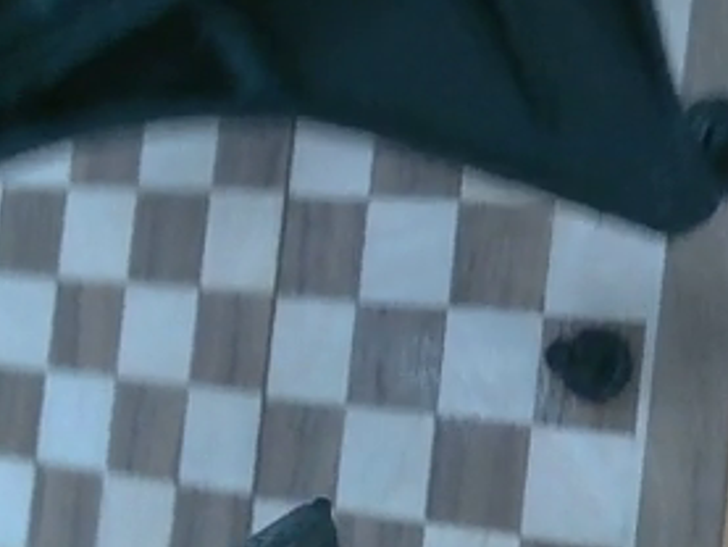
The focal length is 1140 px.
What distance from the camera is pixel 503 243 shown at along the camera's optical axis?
321 mm

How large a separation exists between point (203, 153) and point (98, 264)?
2.07 inches

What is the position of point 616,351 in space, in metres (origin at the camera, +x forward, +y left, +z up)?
(0.293, -0.066, -0.020)

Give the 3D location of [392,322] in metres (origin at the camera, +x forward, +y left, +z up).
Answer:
(0.336, -0.009, -0.014)

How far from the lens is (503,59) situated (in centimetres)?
18.2

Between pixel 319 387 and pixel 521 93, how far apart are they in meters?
0.177

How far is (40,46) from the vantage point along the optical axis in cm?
15.5

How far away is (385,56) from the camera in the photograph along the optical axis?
17.7cm

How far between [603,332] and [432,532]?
0.076m

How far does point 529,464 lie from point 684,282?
0.065 metres

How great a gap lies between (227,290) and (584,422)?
12.5 cm

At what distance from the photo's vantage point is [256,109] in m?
0.168

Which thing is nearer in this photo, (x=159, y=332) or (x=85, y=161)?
(x=159, y=332)

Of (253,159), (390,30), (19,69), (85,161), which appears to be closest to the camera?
(19,69)

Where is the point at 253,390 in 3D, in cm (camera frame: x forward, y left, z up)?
(35.8, 3.2, -3.6)

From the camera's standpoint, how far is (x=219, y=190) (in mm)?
376

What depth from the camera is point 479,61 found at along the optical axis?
18.1 cm

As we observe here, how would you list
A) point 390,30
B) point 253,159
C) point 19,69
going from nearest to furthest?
point 19,69, point 390,30, point 253,159

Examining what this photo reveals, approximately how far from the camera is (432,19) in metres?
0.177

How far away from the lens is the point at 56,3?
15.3 cm

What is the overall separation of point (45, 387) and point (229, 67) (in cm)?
26.0
